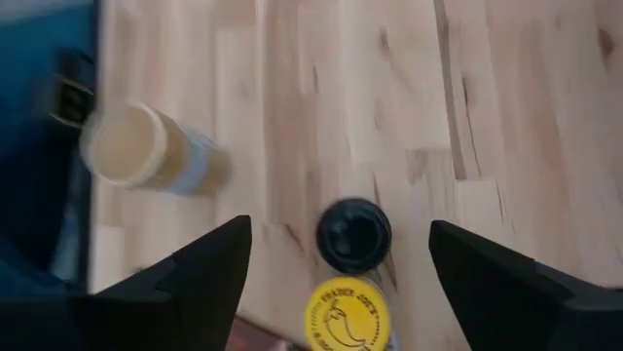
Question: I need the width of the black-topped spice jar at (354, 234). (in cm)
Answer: 4.4 cm

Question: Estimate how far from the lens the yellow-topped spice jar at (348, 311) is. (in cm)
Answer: 17.4 cm

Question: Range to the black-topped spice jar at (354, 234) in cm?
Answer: 18.2 cm

